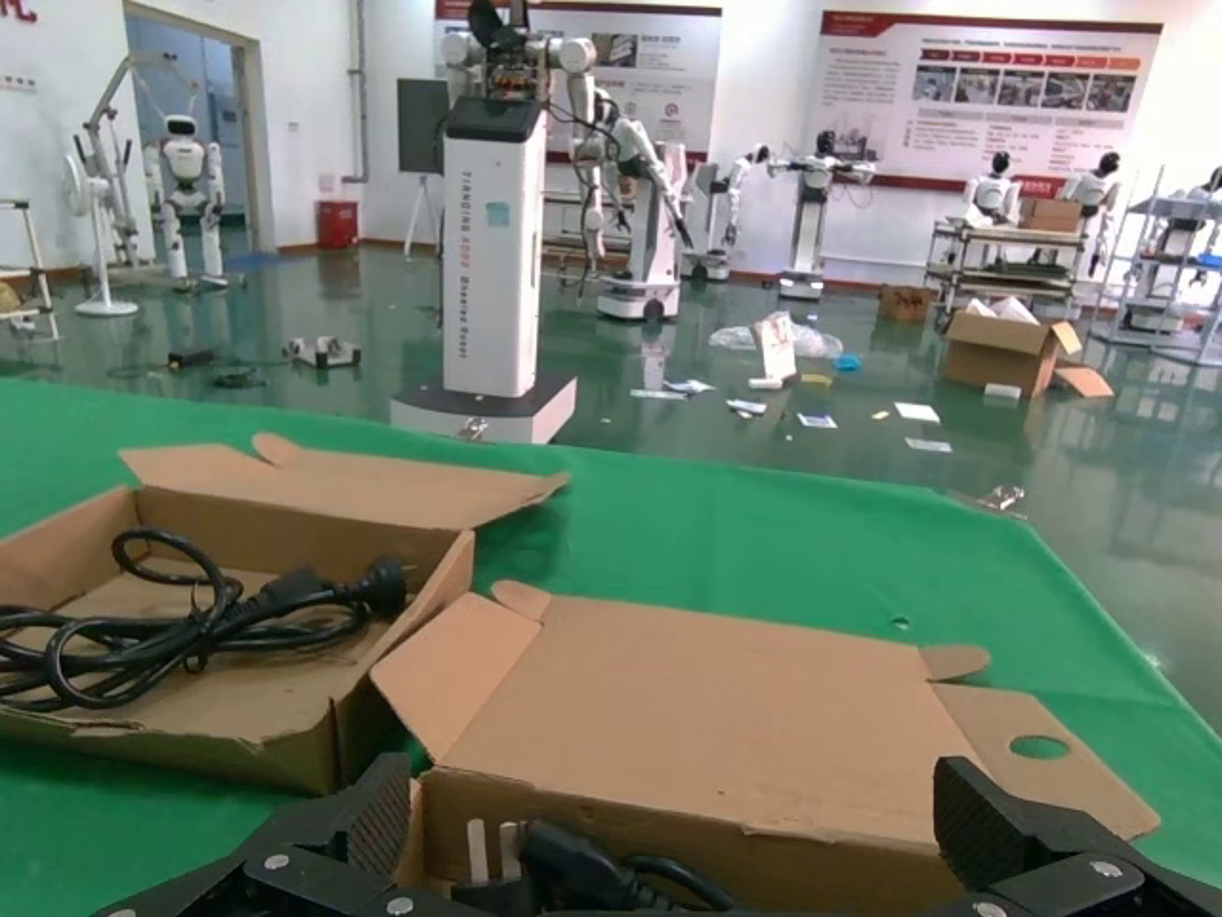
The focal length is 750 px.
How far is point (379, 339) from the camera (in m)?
4.444
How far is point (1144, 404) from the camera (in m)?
4.326
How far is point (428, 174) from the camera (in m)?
6.648
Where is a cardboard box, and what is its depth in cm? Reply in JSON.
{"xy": [757, 753], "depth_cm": 32.6}
